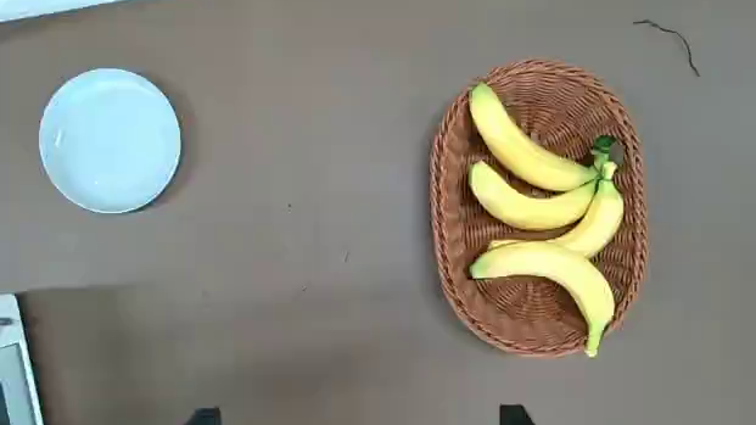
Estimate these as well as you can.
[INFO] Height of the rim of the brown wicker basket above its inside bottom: 4.2 cm
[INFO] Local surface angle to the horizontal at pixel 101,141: 1°
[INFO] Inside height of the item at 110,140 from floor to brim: 1.1 cm
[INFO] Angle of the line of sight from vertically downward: 3°
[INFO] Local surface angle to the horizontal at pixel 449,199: 46°
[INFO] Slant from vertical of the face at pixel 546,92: 44°
